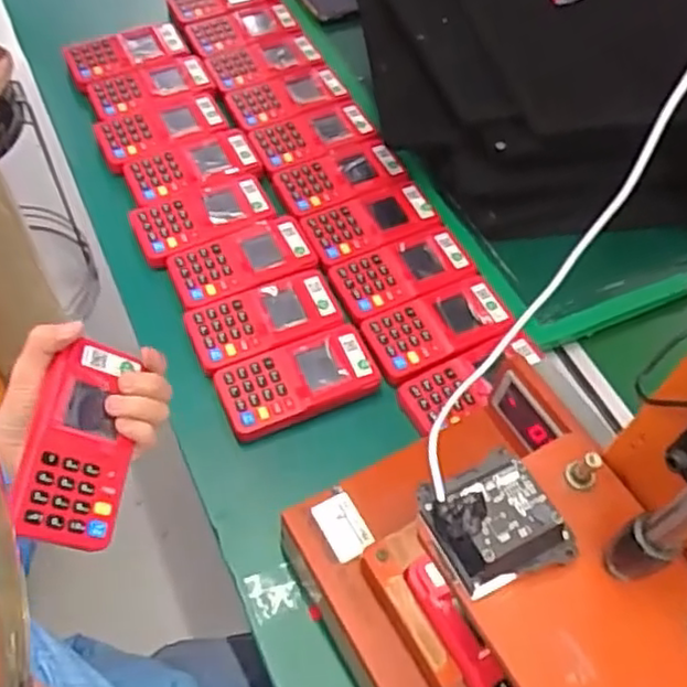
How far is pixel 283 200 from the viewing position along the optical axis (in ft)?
2.19

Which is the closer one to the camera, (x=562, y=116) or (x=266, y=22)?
(x=562, y=116)

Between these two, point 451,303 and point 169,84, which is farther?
point 169,84

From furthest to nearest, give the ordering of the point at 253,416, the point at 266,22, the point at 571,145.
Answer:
1. the point at 266,22
2. the point at 571,145
3. the point at 253,416

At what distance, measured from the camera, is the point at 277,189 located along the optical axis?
2.213 ft

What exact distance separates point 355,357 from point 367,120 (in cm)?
27.7

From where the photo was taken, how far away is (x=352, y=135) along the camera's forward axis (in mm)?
713

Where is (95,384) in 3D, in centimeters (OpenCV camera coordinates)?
(-15.4, 2.5, 44.7)

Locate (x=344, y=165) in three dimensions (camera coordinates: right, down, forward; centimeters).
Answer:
(0.1, -16.8, 68.8)

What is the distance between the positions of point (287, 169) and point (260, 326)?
7.15 inches

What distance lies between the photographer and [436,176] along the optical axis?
0.68m

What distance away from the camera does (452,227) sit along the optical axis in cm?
66.6

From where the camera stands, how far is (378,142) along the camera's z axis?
70.8 cm

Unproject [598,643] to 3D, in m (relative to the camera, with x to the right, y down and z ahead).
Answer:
(0.118, 0.139, 0.338)

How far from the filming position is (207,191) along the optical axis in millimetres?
660

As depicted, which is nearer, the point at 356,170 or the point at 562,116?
the point at 562,116

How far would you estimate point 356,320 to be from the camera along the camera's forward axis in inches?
23.72

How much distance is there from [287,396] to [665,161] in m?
0.39

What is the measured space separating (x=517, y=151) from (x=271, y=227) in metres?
0.22

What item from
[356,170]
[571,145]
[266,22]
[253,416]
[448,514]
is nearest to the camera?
[448,514]

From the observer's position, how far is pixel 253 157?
686 millimetres

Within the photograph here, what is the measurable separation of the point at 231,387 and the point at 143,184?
0.744 ft

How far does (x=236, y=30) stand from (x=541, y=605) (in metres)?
0.66
